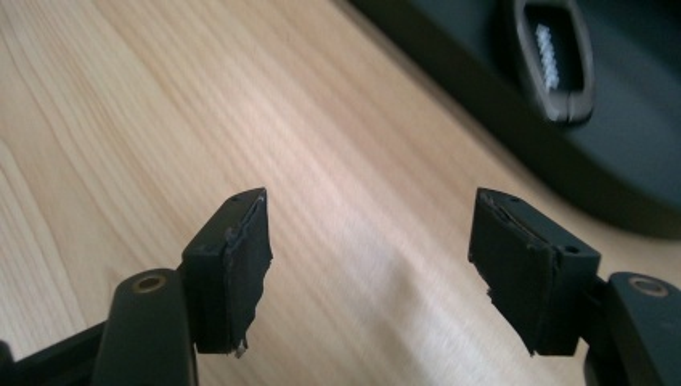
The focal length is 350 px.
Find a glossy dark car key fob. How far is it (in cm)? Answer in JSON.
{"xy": [546, 34], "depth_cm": 16.7}
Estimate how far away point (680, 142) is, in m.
0.172
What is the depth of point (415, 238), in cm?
14.6
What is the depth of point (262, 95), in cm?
16.6
